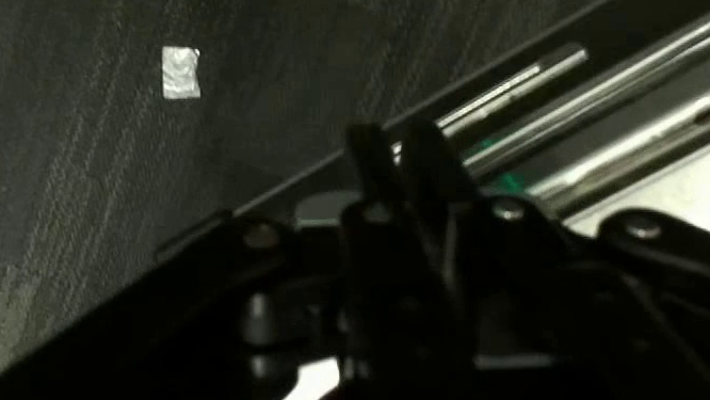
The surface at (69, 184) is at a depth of 1.32 meters.
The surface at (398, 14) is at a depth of 1.24 meters.
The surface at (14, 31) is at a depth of 1.25 meters.
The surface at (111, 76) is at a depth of 1.27 meters.
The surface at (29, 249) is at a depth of 1.35 meters.
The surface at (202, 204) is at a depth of 1.33 meters.
